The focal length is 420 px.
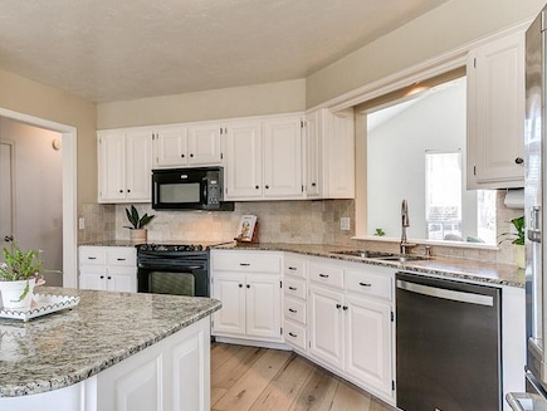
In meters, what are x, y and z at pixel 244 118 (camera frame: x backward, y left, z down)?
(-4.06, 0.28, -0.82)

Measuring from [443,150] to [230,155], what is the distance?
268cm

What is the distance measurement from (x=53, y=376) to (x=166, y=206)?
135 inches

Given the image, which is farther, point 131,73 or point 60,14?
point 131,73

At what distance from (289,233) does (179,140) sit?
146cm

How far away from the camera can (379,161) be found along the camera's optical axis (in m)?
5.56

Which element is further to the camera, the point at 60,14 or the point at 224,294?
the point at 224,294

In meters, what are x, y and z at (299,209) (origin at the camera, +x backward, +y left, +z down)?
(-4.11, -0.25, 0.04)

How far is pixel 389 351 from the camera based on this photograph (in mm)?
2508

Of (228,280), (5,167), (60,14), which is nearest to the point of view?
(60,14)

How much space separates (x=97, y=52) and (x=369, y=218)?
2695mm

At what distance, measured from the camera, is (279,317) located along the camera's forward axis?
3.59 m

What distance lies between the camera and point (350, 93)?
3.32m

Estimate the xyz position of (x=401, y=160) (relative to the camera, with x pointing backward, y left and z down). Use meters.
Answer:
(-5.52, -1.61, -0.56)

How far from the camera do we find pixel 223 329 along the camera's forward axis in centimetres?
375

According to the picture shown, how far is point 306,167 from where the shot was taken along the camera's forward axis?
3.80 metres

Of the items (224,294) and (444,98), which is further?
(444,98)

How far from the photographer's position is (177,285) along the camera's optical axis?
3.77m

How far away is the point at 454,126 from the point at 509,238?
2.96 meters

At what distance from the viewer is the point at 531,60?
4.01 feet

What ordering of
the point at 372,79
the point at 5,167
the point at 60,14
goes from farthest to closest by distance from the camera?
the point at 5,167, the point at 372,79, the point at 60,14

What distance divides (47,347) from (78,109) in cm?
388

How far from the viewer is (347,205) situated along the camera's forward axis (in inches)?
149
